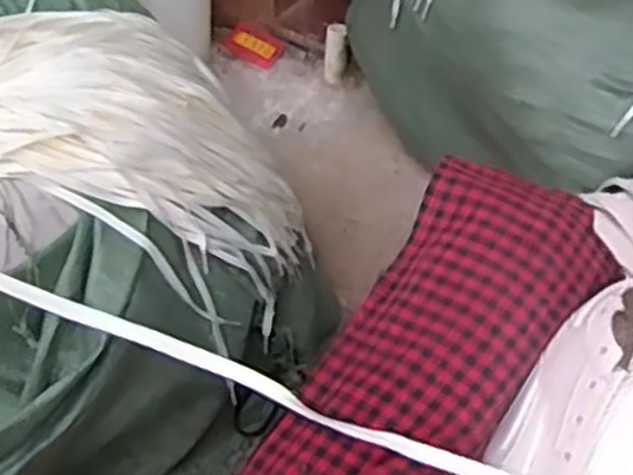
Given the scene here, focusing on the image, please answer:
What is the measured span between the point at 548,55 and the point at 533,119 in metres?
0.06

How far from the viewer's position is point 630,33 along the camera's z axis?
83.9 centimetres

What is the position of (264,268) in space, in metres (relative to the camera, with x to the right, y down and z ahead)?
(-0.048, 0.027, 0.805)

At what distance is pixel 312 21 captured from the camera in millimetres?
1250

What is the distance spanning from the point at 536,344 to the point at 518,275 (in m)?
0.04

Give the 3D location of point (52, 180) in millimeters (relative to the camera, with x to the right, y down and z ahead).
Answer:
(-201, -43, 657)

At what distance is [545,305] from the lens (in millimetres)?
495

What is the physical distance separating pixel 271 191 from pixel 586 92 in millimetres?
300

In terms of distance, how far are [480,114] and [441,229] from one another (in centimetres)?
43.5

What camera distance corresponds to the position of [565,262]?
50.9 centimetres

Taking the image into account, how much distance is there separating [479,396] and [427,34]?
0.57 m

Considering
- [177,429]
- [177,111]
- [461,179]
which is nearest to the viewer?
[461,179]

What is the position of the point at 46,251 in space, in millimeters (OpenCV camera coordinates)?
(-201, 11, 646)

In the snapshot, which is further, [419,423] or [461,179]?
[461,179]

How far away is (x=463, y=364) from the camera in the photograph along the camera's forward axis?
478 mm

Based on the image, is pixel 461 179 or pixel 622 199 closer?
pixel 461 179

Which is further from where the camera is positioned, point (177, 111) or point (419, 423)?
point (177, 111)

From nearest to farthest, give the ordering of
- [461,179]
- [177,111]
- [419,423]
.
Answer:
[419,423]
[461,179]
[177,111]

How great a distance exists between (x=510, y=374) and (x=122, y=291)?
315 mm

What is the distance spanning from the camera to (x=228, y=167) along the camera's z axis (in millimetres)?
780

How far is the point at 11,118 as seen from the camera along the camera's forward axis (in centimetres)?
66.2

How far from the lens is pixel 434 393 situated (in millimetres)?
474

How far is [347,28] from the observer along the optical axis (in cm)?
114.5
